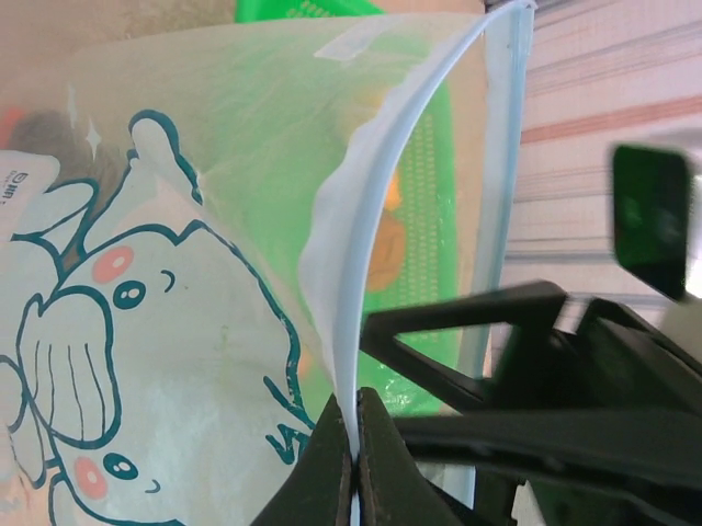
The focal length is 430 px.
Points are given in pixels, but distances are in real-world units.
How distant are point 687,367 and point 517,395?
0.06 m

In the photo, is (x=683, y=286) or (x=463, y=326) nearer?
(x=683, y=286)

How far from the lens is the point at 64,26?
27.3 cm

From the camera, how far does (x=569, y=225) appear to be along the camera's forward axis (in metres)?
0.75

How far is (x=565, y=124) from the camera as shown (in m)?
0.74

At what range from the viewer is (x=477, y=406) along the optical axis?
0.557ft

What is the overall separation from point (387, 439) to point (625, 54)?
0.84 metres

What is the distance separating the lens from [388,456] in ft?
0.21

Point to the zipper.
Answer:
(368, 240)

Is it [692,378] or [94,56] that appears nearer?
[692,378]

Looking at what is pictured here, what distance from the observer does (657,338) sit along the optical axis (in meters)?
0.14

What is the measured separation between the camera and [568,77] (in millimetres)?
739

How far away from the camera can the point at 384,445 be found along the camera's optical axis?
66 millimetres

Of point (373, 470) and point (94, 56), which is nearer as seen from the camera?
point (373, 470)

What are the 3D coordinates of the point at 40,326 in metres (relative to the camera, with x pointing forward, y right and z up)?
(0.195, -0.142, -0.030)

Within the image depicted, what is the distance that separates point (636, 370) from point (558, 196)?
712mm

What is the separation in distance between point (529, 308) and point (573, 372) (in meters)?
0.03

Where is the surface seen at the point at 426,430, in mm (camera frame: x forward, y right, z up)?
(108, 20, -43)
